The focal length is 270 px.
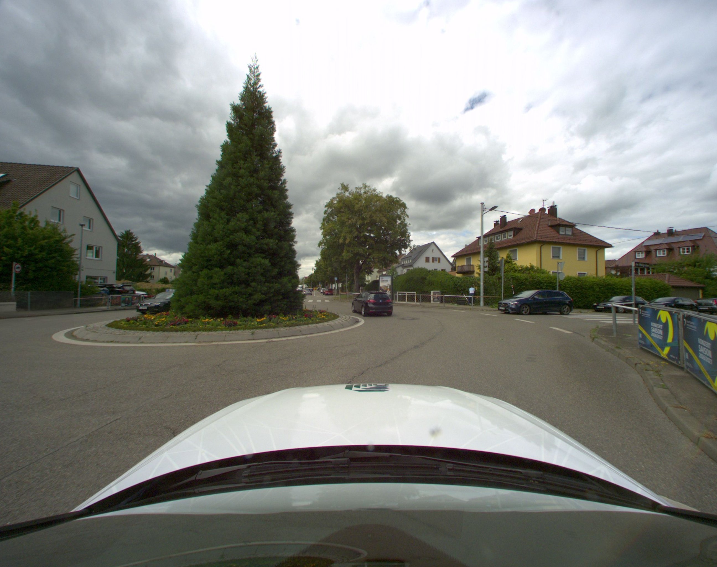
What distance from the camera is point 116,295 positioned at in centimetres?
1982

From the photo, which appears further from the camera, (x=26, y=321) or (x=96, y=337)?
(x=26, y=321)

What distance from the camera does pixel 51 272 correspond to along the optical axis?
18.3m

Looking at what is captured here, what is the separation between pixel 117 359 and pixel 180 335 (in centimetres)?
202

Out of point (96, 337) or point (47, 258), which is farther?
point (47, 258)

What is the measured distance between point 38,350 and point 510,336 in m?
12.8

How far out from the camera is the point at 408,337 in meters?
8.41

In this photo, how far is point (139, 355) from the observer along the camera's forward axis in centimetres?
606

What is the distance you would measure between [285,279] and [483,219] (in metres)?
18.0

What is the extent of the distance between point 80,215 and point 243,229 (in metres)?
27.1

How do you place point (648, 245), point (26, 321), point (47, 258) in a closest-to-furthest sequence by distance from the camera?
1. point (26, 321)
2. point (47, 258)
3. point (648, 245)

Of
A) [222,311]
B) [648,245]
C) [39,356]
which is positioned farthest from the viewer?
[648,245]

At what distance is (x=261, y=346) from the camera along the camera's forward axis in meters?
7.12

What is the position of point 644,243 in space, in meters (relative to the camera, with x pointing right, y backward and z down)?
(48.20, -45.98, -6.56)

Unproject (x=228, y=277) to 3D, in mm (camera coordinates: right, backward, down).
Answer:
(-5723, -11369, -182)

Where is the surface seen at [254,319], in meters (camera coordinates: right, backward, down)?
(-4.32, -10.63, 1.48)

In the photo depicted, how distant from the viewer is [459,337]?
27.5 ft

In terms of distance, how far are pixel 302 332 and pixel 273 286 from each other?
3215mm

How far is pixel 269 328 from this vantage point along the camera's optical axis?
9.18 meters

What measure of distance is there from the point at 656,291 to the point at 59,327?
42.1m

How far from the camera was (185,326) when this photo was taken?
8.92m

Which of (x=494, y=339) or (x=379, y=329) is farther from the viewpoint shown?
(x=379, y=329)

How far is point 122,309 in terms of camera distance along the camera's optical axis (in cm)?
1980
